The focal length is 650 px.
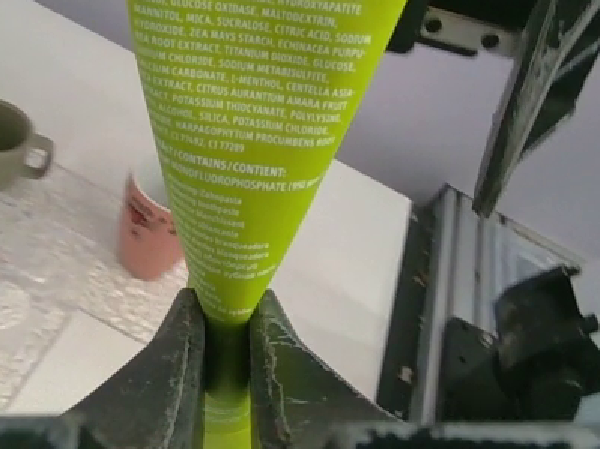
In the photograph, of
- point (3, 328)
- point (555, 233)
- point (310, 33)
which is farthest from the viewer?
point (555, 233)

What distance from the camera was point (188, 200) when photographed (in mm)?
108

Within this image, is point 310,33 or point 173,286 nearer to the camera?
point 310,33

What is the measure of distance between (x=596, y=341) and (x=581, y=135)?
1.142 ft

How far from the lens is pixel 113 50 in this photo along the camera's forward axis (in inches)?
27.05

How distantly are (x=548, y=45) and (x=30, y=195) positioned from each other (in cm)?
43.3

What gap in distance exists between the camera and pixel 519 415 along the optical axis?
1.560 feet

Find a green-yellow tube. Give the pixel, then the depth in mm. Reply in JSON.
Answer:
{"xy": [272, 59], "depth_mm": 95}

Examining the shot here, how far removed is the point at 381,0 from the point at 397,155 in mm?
692

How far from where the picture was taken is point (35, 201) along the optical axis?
1.638 ft

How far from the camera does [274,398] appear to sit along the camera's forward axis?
0.08m

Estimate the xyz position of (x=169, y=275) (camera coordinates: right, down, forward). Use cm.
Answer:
(-10.5, 4.1, 50.8)

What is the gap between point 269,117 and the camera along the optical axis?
0.326 feet

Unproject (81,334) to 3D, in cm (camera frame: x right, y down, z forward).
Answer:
(-15.3, 7.7, 43.9)

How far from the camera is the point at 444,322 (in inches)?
24.12

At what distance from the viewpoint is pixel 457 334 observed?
60.1cm

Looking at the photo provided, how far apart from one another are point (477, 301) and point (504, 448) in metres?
0.65

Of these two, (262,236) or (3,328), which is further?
(3,328)
